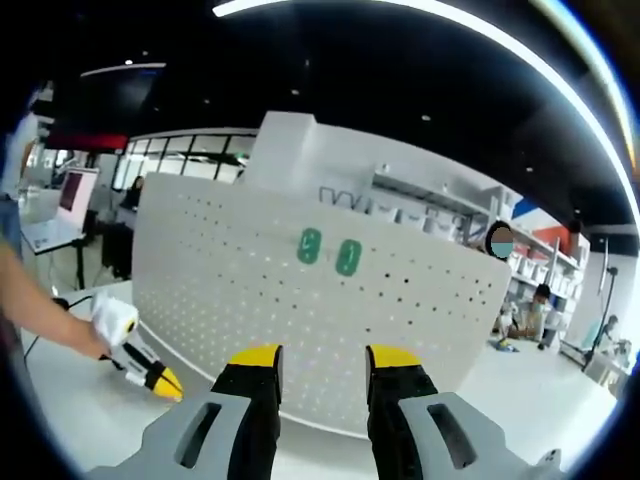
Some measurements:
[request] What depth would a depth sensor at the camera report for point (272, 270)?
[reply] 28.0 cm
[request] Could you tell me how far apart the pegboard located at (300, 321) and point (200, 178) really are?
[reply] 27.8 cm
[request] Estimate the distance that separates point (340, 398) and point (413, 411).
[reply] 29.5 cm
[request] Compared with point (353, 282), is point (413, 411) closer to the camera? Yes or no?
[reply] yes
